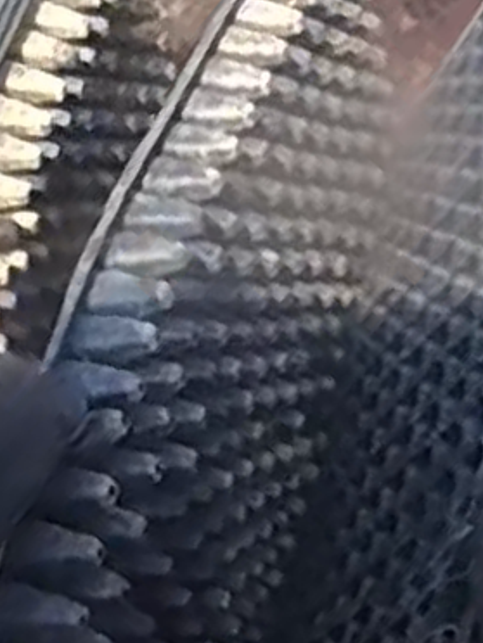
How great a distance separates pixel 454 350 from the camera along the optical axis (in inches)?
22.77

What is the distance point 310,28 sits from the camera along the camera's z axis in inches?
26.01

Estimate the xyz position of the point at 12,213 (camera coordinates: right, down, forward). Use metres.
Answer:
(-0.115, -0.054, 0.582)

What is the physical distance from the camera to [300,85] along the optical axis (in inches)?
25.42

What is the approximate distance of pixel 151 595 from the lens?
0.477m

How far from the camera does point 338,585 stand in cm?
59.1

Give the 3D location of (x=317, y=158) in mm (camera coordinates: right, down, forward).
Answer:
(43, -93, 680)

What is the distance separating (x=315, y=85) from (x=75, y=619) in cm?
37.1

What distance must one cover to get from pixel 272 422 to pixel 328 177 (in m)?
0.154

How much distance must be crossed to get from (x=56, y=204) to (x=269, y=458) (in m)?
0.180

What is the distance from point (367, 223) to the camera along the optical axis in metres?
0.745

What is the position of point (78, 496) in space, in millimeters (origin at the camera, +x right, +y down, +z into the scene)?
(-61, 66, 430)

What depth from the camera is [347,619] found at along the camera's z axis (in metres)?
0.548

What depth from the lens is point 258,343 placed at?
605 mm

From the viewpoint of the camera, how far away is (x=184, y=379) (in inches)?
20.16

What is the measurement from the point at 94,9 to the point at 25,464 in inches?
13.78
